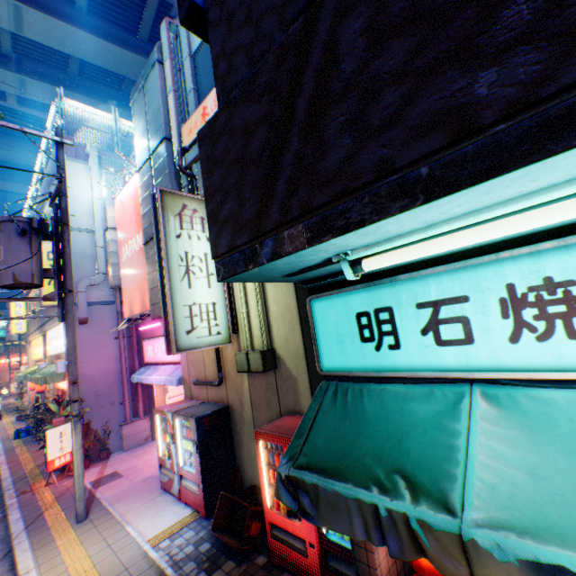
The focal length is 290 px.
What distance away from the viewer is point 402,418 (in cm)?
210

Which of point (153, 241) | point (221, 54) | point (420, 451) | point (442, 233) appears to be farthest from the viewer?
point (153, 241)

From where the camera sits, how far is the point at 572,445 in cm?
147

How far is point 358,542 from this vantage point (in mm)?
2693

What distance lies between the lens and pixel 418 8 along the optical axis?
115cm

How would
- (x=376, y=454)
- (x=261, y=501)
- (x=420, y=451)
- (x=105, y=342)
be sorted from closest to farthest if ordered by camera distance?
(x=420, y=451) → (x=376, y=454) → (x=261, y=501) → (x=105, y=342)

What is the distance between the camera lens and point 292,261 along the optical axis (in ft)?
6.08

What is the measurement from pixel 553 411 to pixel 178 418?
7.13 m

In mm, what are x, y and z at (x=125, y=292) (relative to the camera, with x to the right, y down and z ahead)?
(-6416, 196, 11375)

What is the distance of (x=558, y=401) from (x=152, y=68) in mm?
11675

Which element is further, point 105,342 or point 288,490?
point 105,342

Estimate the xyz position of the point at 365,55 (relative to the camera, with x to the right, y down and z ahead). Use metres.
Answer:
(0.35, -1.06, 1.31)

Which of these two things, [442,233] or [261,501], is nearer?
[442,233]

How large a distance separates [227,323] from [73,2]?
24.0 meters

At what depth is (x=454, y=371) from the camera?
197 centimetres

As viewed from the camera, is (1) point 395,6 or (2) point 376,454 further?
(2) point 376,454

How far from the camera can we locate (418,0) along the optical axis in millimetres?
1149

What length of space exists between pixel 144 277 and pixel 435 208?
34.3 ft

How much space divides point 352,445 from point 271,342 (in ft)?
12.9

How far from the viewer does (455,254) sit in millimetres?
2037

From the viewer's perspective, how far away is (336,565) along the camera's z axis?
3.87m

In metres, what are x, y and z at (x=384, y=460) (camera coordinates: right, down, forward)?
(0.66, 1.18, 1.97)

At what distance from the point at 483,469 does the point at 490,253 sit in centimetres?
128
